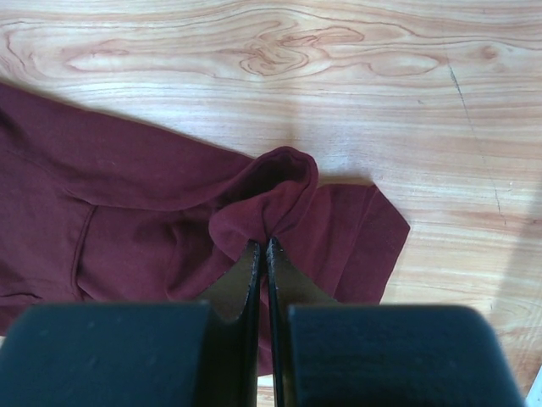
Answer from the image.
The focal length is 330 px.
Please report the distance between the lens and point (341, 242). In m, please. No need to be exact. 0.24 metres
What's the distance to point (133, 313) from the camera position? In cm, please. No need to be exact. 3 centimetres
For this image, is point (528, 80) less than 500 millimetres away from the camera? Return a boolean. True
